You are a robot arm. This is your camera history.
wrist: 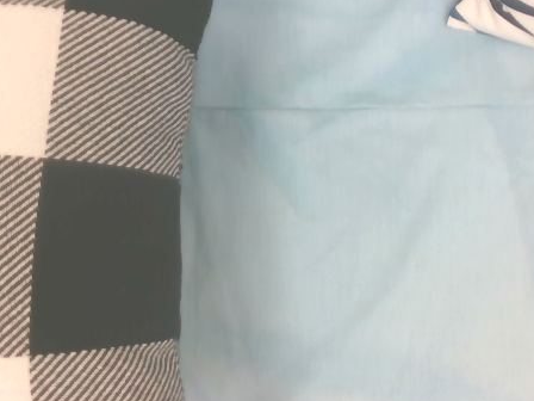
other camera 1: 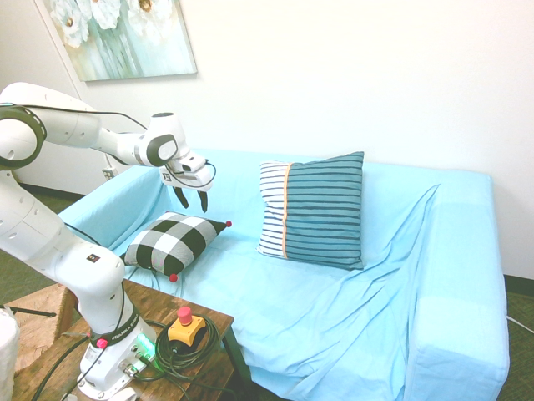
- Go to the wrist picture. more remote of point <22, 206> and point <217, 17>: Point <217, 17>
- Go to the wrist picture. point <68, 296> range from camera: 0.221 m
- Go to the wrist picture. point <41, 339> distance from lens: 0.217 m
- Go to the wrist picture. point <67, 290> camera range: 0.221 m
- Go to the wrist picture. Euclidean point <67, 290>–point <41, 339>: 0.015 m
